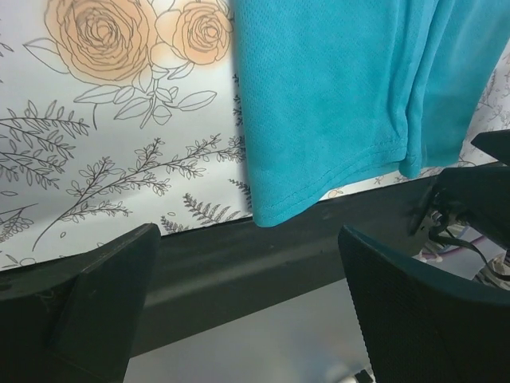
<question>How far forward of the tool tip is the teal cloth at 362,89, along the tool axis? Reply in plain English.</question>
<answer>Along the gripper's pointing direction, the teal cloth at 362,89 lies ahead of the fingertips by 3.8 in.</answer>
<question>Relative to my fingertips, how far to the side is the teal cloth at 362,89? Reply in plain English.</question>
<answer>The lateral move that lines the hand up with the teal cloth at 362,89 is 2.9 in to the right.</answer>
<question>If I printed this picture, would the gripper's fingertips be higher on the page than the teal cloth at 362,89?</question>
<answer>No.</answer>
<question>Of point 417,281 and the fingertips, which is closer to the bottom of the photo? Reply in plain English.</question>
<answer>Point 417,281 is closer to the bottom edge than the fingertips.</answer>
